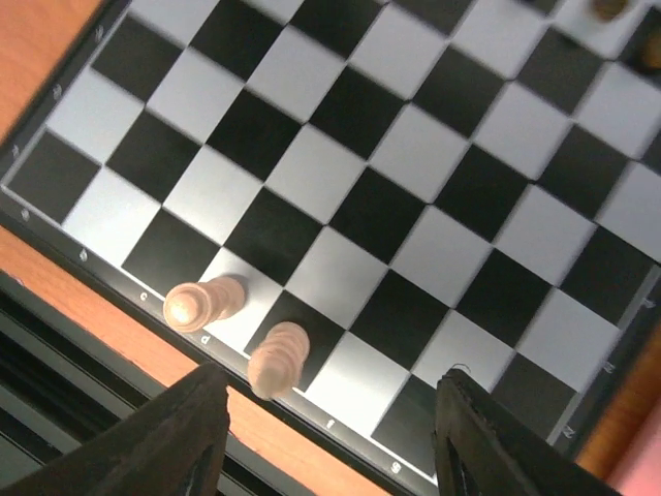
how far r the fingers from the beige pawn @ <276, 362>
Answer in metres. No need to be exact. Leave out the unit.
0.03
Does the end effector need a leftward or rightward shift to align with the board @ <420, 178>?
right
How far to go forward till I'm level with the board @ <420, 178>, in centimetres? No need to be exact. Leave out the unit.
10
